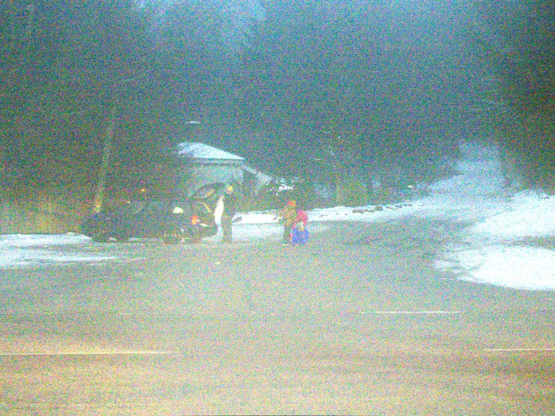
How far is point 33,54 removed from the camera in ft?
122

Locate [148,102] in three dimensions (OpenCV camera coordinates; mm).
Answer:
(-4517, -3687, 41641)

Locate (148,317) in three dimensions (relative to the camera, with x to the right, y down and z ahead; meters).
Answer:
(-1.55, 1.31, 14.33)

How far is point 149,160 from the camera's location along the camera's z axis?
140 feet

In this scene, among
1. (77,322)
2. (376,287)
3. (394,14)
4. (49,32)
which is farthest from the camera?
(394,14)

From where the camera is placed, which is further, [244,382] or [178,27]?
[178,27]

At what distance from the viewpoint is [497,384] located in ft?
30.7

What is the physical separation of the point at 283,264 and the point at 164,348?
16.1 metres

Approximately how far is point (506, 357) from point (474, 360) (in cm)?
32

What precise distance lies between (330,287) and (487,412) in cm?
1204

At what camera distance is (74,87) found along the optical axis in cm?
4278

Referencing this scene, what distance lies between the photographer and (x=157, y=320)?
13.7 m

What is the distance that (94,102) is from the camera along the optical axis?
37.1 metres

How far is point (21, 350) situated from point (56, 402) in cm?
247

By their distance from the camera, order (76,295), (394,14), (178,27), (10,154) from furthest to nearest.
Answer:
(394,14)
(178,27)
(10,154)
(76,295)

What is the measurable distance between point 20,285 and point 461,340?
375 inches

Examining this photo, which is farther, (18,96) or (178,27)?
(178,27)

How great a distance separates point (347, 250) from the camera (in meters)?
33.1

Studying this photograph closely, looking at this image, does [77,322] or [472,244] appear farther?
[472,244]

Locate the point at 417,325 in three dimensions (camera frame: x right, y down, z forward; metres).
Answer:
(1.61, 1.34, 13.69)

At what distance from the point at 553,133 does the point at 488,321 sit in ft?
75.2

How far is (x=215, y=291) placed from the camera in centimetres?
1890

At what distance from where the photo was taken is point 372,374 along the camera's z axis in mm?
9970
